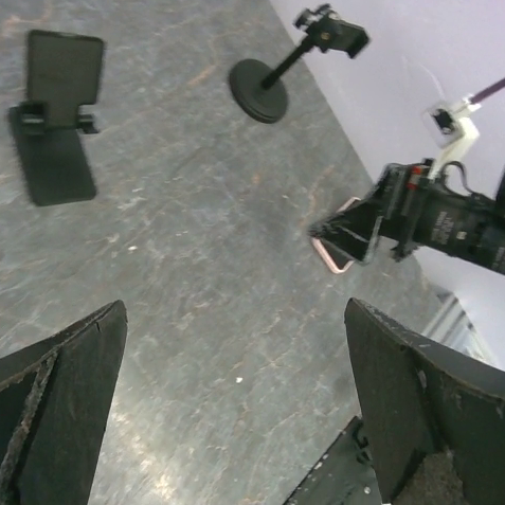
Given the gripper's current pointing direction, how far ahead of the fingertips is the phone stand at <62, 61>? Approximately 0.286 metres.
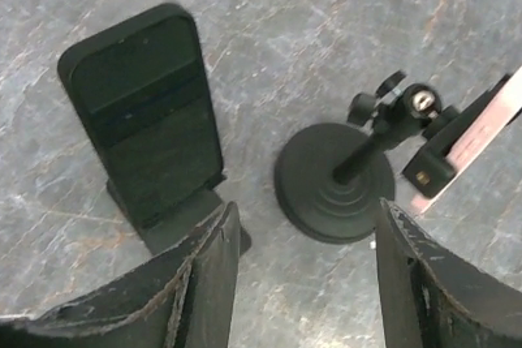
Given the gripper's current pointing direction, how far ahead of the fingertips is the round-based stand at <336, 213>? Approximately 0.159 metres.
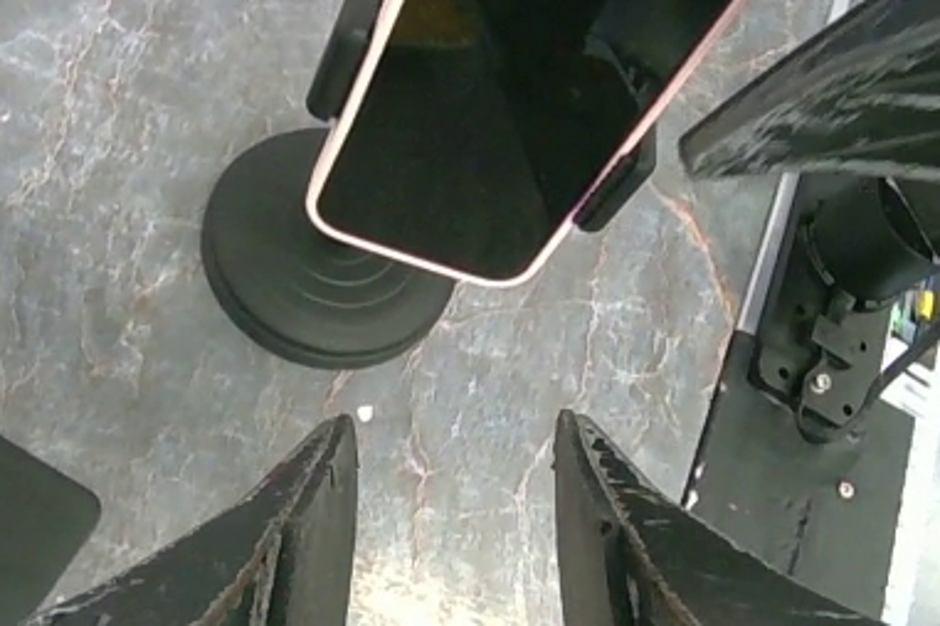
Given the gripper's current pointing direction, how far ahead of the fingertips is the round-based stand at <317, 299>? Approximately 0.182 metres.
